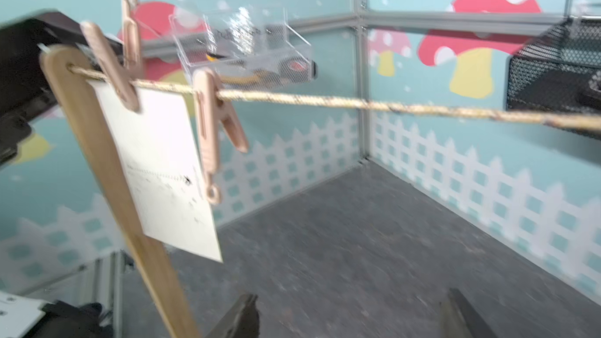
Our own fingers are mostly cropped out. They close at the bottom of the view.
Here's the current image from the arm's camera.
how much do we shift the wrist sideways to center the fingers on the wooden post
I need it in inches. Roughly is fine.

left: 9 inches

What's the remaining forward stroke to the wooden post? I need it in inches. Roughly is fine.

7 inches

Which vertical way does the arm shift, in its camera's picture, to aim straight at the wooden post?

up

